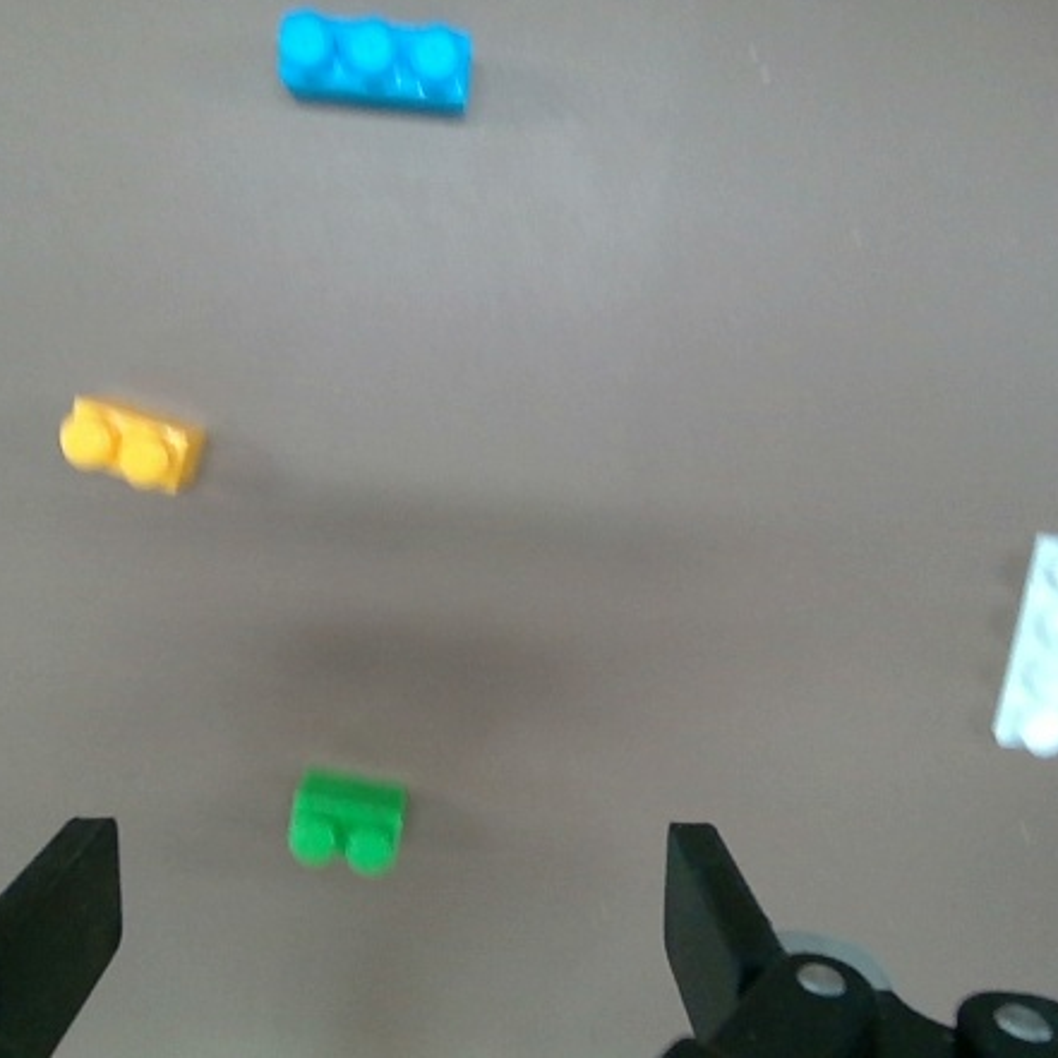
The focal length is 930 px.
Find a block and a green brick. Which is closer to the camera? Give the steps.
Block: pixel (334, 61), depth: about 46.0 cm
Green brick: pixel (349, 816), depth: about 53.5 cm
Comparison: 46.0 < 53.5
Answer: block
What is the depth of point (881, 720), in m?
0.568
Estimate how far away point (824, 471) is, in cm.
53.7
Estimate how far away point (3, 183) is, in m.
0.507
